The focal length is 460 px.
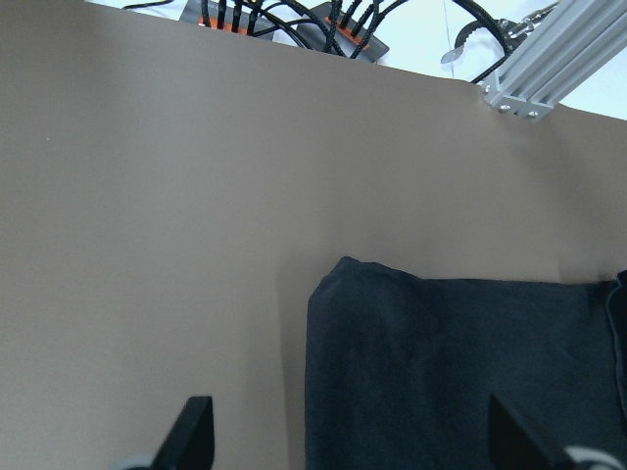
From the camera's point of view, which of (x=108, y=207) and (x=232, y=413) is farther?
(x=108, y=207)

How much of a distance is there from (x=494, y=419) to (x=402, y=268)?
0.246 m

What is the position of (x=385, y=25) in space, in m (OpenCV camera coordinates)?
(0.096, -0.282, 0.610)

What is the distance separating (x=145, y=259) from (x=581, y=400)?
0.357 m

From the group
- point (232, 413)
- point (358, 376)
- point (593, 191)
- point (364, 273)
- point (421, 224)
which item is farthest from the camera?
point (593, 191)

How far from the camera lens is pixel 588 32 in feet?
1.268

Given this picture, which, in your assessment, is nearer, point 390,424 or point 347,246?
point 390,424

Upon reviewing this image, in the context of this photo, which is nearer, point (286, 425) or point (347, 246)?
point (286, 425)

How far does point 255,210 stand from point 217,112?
0.322 ft

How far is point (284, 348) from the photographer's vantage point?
0.324m

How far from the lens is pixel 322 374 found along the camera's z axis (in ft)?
1.035

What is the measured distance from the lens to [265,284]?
1.118ft

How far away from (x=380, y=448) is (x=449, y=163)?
269 millimetres

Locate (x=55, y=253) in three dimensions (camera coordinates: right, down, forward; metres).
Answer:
(-0.176, 0.011, 0.310)

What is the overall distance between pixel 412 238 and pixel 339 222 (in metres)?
0.067

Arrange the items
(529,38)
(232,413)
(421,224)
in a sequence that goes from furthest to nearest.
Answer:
1. (529,38)
2. (421,224)
3. (232,413)

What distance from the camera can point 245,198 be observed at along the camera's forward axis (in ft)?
1.203

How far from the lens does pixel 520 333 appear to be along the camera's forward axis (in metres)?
0.379

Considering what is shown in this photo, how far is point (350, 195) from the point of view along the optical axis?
396 mm

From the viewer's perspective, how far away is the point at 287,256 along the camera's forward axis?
1.167ft

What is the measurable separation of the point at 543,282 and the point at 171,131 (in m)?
0.350

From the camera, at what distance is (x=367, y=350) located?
1.093 feet

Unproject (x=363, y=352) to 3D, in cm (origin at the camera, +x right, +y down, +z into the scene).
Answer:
(3.6, 8.4, 33.2)
